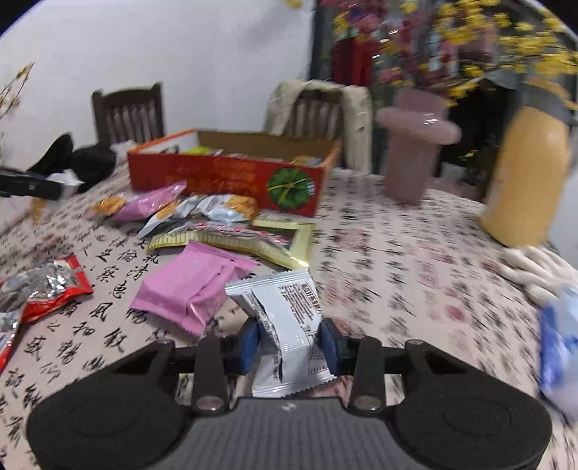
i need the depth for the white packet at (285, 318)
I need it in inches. 5.1
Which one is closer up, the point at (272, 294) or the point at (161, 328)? point at (272, 294)
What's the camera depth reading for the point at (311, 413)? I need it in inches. 2.1
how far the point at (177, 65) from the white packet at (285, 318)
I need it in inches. 57.6
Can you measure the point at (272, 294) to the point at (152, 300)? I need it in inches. 4.2
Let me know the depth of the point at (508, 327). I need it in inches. 7.8
